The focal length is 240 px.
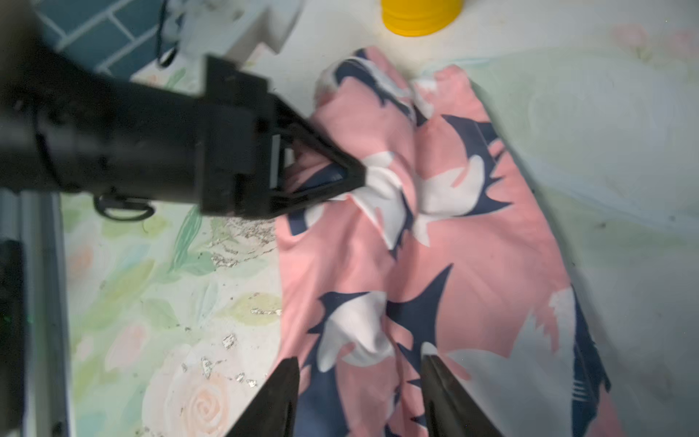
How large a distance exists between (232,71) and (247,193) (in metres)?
0.054

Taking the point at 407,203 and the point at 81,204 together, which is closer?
the point at 407,203

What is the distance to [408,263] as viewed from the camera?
0.173m

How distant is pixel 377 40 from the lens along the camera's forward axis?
28.7 centimetres

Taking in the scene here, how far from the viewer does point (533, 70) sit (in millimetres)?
230

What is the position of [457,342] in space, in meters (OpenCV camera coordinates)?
(0.065, 0.067, 0.150)

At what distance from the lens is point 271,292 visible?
20.8cm

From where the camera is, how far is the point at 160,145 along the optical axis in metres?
0.111

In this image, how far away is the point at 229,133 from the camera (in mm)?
115

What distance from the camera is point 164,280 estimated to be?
23.7 cm

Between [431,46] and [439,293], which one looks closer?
[439,293]

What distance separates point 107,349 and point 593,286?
1.306 ft

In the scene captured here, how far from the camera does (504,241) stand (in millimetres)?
166

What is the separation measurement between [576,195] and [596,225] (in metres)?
0.024

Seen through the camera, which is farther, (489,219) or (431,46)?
(431,46)

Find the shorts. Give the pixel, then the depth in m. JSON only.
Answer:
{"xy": [473, 264], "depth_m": 0.166}

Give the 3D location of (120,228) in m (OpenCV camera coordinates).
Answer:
(-0.257, 0.004, 0.272)

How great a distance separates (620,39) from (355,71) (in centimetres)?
25.0
